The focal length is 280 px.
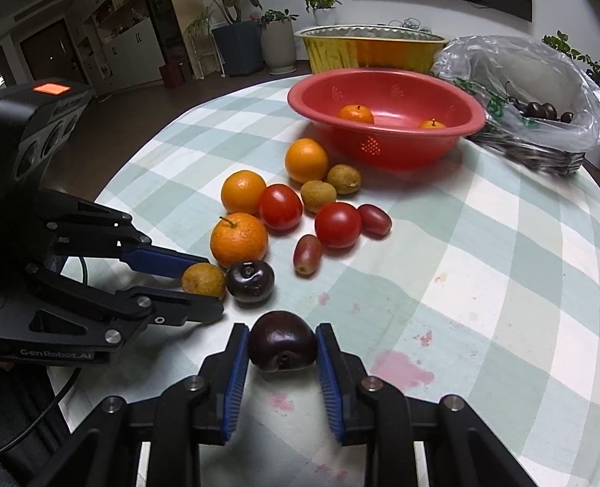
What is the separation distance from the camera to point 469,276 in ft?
0.53

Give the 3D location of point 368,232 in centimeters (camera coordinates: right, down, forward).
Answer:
(4.9, -0.8, 19.5)

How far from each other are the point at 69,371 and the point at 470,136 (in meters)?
0.46

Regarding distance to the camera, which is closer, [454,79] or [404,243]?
[404,243]

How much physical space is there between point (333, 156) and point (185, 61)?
10.546 ft

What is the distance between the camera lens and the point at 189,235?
214 millimetres

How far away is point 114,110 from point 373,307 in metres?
3.83

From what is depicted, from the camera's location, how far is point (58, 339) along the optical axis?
73mm

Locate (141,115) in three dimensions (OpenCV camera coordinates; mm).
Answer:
(-1437, -1213, 2073)

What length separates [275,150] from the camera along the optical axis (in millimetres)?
285

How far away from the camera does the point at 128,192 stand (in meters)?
0.28

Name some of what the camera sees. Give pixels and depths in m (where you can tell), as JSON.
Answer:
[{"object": "plastic-lined basket", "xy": [530, 146]}, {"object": "dark cherry", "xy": [283, 341], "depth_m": 0.105}]

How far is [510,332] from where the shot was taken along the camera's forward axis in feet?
0.43

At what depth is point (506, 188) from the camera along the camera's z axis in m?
0.21

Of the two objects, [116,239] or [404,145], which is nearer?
[116,239]

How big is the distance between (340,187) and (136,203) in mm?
209

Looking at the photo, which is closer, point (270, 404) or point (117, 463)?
point (117, 463)

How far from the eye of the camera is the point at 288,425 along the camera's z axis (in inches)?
4.60
